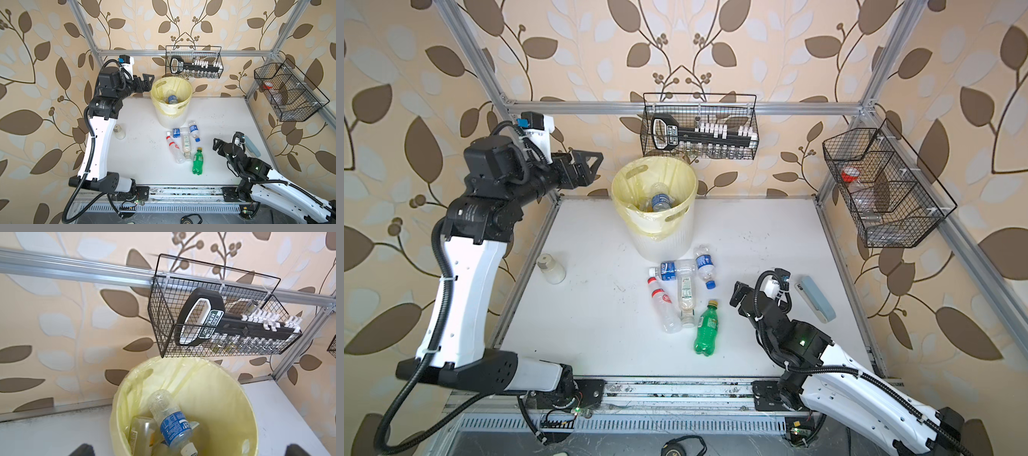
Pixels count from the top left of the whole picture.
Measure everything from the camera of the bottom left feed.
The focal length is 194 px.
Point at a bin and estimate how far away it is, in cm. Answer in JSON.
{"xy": [244, 411], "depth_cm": 40.3}
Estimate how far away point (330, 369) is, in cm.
77.8
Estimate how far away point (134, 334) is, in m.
0.529
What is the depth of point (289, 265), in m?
0.567
